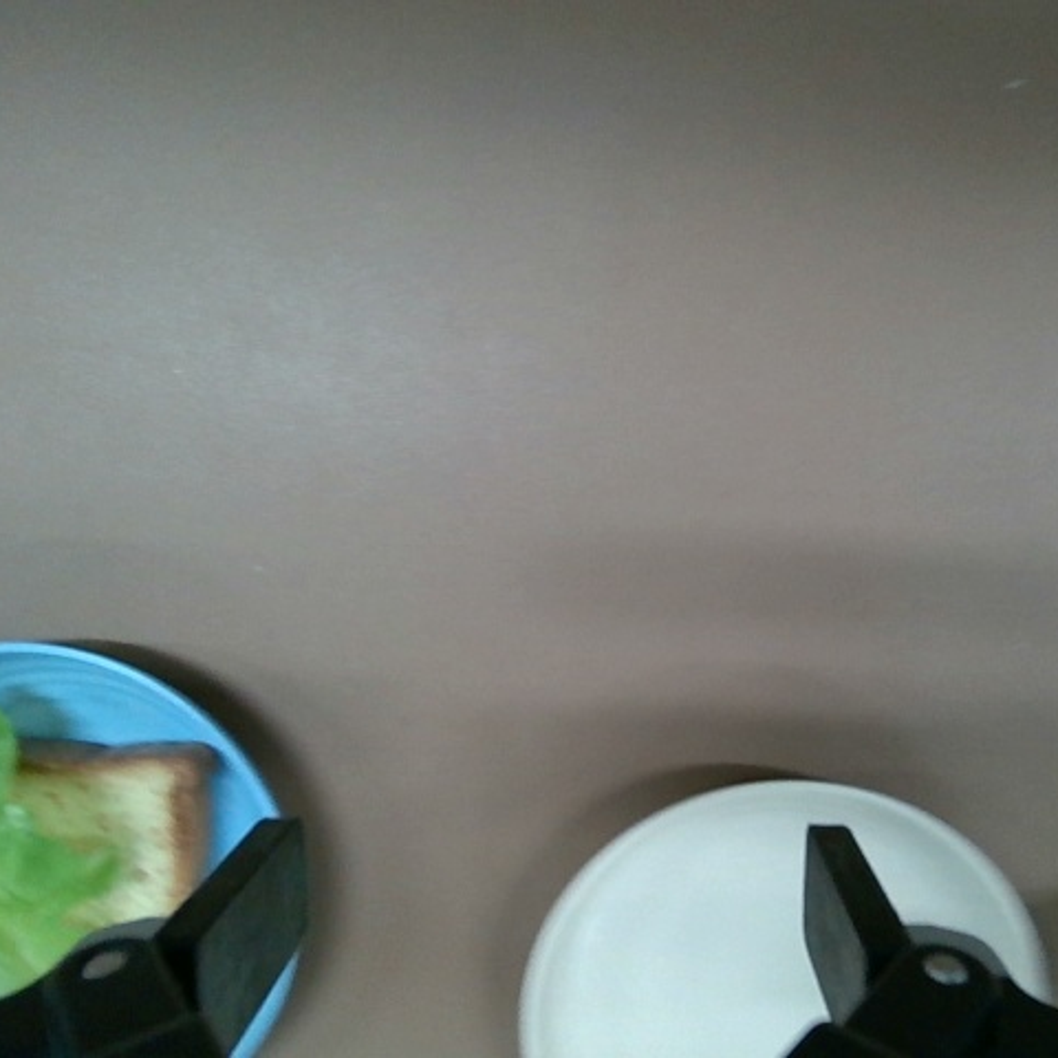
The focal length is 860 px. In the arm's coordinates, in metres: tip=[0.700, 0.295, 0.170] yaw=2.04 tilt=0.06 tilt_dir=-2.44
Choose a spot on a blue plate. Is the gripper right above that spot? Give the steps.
Blue plate: pixel (241, 765)
Where the gripper would land: (594, 659)
Offset right in the image ≈ -0.129 m
Offset up in the image ≈ -0.032 m
Image right, in the arm's axes = (cos(yaw), sin(yaw)) = (cos(2.04), sin(2.04)) = (-0.452, 0.892)
Image up, in the arm's axes = (-sin(yaw), cos(yaw)) = (-0.892, -0.452)
Move = offset right × image right + offset up × image up = -0.129 × (-0.452, 0.892) + (-0.032) × (-0.892, -0.452) = (0.087, -0.101) m
Target = tip + move = (0.700, 0.295) + (0.087, -0.101) = (0.787, 0.194) m
Distance to move = √(0.087² + (-0.101)²) = 0.133 m
Lined up (within 0.02 m)? 0.133 ≥ 0.02, so no
